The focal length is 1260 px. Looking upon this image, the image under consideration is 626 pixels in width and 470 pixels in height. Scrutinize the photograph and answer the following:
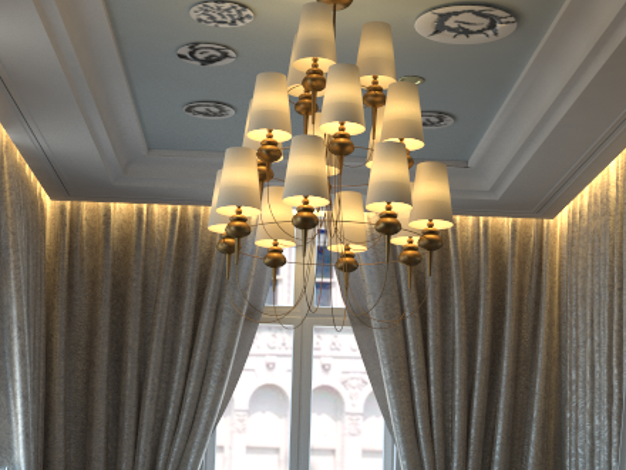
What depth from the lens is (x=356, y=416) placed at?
1889 centimetres

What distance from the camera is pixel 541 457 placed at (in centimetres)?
1196

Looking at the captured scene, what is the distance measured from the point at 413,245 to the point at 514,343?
15.8ft

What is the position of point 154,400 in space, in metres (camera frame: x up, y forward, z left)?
(-1.58, 11.92, 1.51)

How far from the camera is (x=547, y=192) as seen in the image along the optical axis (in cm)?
1158

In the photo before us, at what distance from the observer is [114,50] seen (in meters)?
8.94

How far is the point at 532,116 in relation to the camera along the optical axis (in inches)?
390

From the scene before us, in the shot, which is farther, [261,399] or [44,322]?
[261,399]

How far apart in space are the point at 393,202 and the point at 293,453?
582 centimetres

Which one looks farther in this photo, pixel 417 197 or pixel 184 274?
pixel 184 274

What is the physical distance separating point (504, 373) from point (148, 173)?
3.89 m

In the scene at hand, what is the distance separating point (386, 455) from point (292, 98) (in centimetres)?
412

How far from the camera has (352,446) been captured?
18.8m

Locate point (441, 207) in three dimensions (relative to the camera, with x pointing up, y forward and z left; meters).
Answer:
(0.15, 7.22, -0.73)

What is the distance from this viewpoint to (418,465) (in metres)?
11.9

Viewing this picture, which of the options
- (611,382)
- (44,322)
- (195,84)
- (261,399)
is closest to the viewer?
(195,84)

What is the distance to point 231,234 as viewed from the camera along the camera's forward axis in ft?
23.2

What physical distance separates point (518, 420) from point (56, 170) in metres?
5.03

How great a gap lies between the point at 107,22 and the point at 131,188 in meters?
3.56

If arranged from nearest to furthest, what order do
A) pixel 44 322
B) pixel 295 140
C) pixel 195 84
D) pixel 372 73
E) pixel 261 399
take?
pixel 295 140
pixel 372 73
pixel 195 84
pixel 44 322
pixel 261 399

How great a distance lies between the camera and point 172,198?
12148mm

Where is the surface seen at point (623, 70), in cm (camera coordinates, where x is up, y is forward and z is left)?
(107, 847, -205)

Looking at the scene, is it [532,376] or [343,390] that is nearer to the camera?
[532,376]
